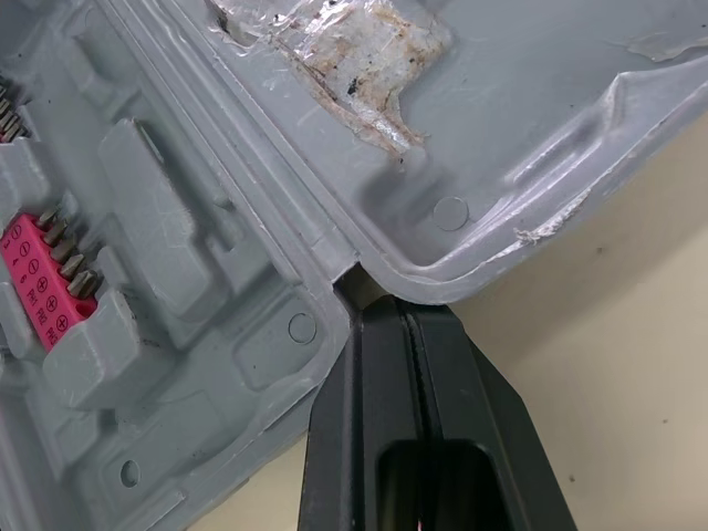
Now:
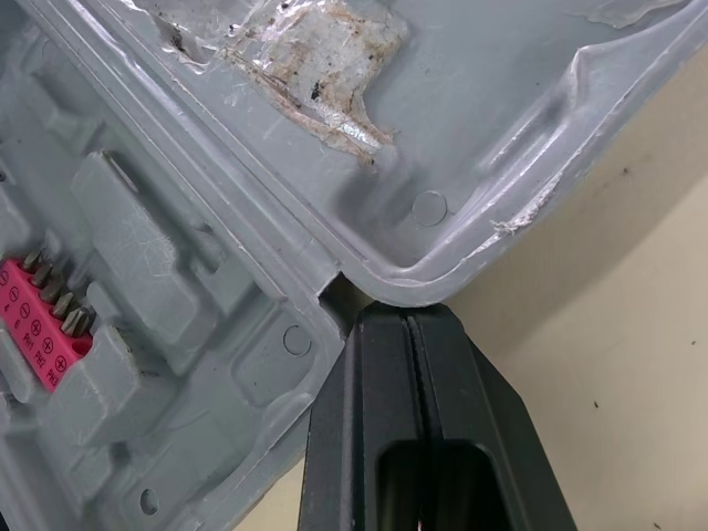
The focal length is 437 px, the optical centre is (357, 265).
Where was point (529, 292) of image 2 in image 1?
[539, 307]
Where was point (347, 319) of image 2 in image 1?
[357, 310]
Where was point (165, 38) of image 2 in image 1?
[212, 18]
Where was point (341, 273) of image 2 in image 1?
[358, 263]
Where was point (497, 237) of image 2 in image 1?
[519, 244]
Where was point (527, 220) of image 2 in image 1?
[550, 231]
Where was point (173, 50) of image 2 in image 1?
[218, 30]
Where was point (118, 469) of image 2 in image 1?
[104, 437]
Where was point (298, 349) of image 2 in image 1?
[302, 336]
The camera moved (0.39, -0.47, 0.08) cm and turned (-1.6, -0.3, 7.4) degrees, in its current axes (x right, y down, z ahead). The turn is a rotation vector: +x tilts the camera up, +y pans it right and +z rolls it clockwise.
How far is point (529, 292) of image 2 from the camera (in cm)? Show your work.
Match in image 1: (539, 307)
Lens distortion: small
Without the rotation = (539, 307) rotated by (1.6, 0.3, -7.4) degrees = (545, 271)
Shift in y = 271 - 292 = -21 px
Pixels from centre = 271 - 265 = 6 px
Depth = (focal length * move down - pixels from centre * move ahead) / shift = (437 * (-0.47) - 6 * 0.08) / (-21) = (-205.39 - 0.48) / (-21) = -205.87 / (-21) = 9.8 cm
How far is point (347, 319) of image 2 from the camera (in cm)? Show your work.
Match in image 1: (357, 310)
Lens distortion: small
Without the rotation = (357, 310) rotated by (1.6, 0.3, -7.4) degrees = (364, 297)
Shift in y = 297 - 319 = -22 px
Pixels from centre = 297 - 265 = 32 px
Depth = (focal length * move down - pixels from centre * move ahead) / shift = (437 * (-0.47) - 32 * 0.08) / (-22) = (-205.39 - 2.56) / (-22) = -207.95 / (-22) = 9.5 cm
